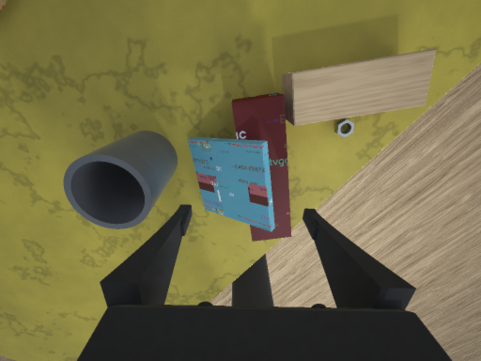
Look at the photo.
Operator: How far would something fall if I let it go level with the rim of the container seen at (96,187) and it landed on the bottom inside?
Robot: Around 61 mm.
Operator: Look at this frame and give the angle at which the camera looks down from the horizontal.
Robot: Around 65°.
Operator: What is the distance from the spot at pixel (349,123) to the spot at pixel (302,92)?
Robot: Around 62 mm.
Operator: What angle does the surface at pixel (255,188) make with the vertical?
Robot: Around 52°.
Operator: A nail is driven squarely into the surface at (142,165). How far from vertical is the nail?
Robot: Around 90°.
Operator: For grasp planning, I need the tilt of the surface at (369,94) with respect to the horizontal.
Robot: Around 0°.
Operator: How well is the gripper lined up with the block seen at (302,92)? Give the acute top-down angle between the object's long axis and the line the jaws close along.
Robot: Around 11°.
